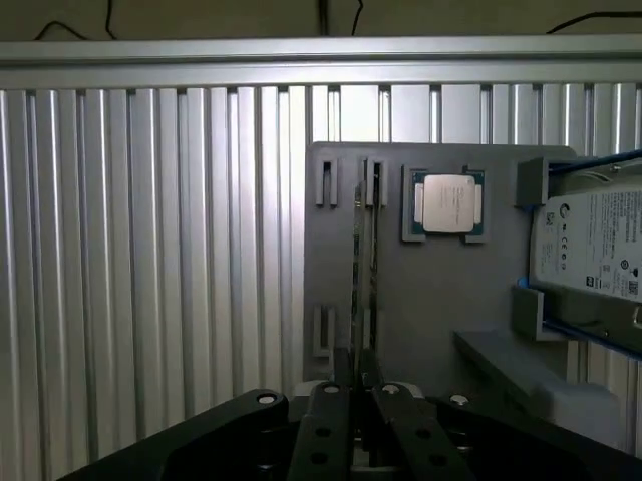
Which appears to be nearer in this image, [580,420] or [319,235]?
[580,420]

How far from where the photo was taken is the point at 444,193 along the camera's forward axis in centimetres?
28.0

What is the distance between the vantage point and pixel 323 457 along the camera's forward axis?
0.078 m

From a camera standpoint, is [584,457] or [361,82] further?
[361,82]

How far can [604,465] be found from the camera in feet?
0.238

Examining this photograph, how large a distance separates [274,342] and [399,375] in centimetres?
10.0

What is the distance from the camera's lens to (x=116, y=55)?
0.299m

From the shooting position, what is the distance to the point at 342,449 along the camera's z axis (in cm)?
7.9

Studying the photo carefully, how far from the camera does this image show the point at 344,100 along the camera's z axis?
30.0cm

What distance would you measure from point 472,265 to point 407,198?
7.1cm

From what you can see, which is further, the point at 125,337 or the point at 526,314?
the point at 125,337

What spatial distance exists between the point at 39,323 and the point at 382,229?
0.284m

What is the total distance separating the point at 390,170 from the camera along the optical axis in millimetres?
290

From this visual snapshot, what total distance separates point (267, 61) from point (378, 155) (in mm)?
113

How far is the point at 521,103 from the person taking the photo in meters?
0.297

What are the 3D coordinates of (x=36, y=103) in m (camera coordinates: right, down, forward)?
(-0.224, -0.112, 0.308)

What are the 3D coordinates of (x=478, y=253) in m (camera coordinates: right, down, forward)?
(0.118, 0.006, 0.293)

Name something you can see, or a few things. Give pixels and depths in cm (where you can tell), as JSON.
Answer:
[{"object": "ram", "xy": [363, 261]}, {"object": "grey parts tray", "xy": [421, 311], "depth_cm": 29.7}, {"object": "hard drive", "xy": [597, 251], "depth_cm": 21.4}, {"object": "square silver CPU", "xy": [448, 202], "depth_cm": 28.0}]
